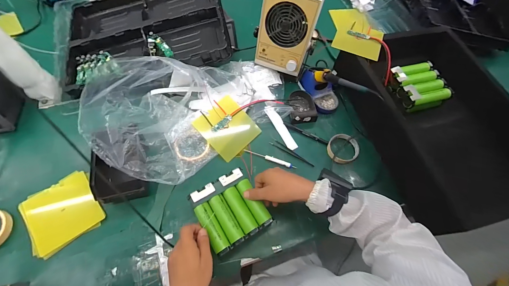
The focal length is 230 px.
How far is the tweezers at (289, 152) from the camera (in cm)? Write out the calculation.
Edges: (271, 141), (314, 166)
Actual size across the line of sight ≈ 13.6 cm
Apparent size = √((314 - 271)² + (166 - 141)²) = 50 px
Depth = focal length · actual size / apparent size = 230 · 13.6 / 50 = 62.6 cm
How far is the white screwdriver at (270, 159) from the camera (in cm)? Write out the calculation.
Edges: (245, 149), (296, 168)
Actual size across the line of sight ≈ 14.6 cm
Apparent size = √((296 - 245)² + (168 - 149)²) = 54 px
Depth = focal length · actual size / apparent size = 230 · 14.6 / 54 = 62.2 cm
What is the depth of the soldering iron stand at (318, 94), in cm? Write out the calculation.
Edges: (307, 68), (331, 113)
Actual size across the line of sight ≈ 15.0 cm
Apparent size = √((331 - 307)² + (113 - 68)²) = 51 px
Depth = focal length · actual size / apparent size = 230 · 15.0 / 51 = 67.6 cm
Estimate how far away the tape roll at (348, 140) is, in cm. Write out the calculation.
Edges: (326, 149), (359, 149)
Actual size across the line of sight ≈ 9.2 cm
Apparent size = 359 - 326 = 33 px
Depth = focal length · actual size / apparent size = 230 · 9.2 / 33 = 64.1 cm
